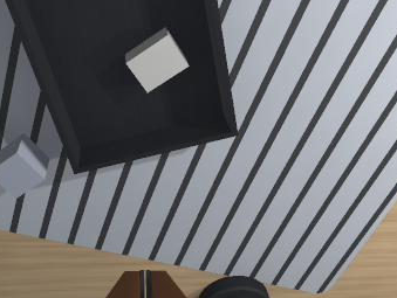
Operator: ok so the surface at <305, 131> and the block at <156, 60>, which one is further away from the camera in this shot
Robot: The surface at <305, 131>
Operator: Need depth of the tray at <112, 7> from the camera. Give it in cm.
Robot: About 37.3 cm
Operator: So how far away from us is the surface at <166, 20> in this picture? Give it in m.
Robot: About 0.386 m
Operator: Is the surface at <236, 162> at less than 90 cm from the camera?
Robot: Yes
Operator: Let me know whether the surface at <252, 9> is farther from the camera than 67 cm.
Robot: No
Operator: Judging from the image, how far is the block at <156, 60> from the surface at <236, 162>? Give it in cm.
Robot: About 14.9 cm
